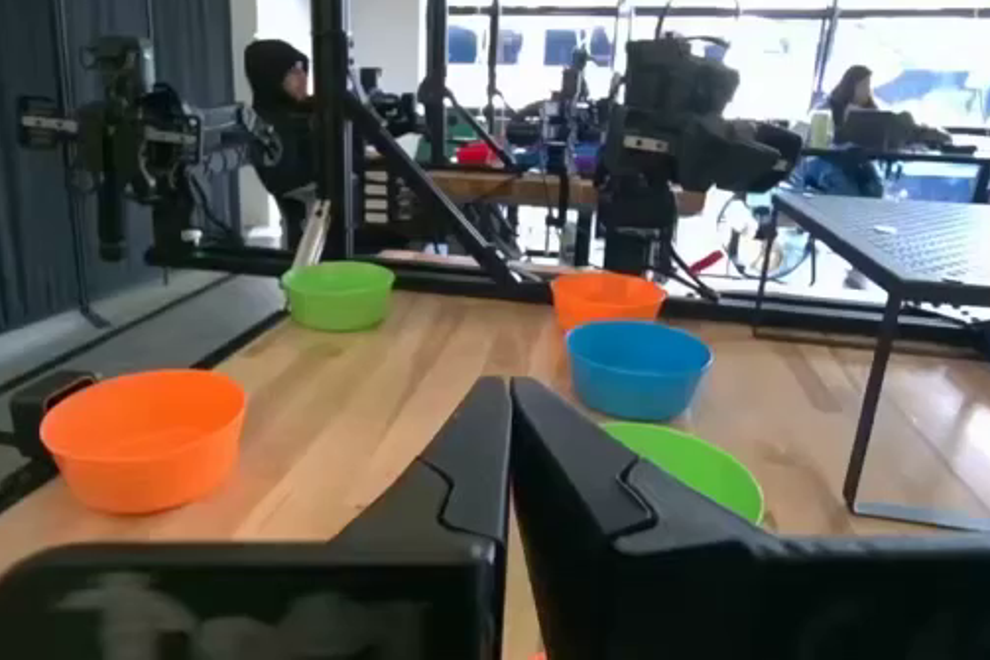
Question: In which direction, right or left, would the orange mini bowl at (138, 434) travel across the frame if it were brought toward the middle?
Answer: right

Question: If someone accidentally deleted half the image and the orange mini bowl at (138, 434) survived, which half went, right or left?
Answer: right

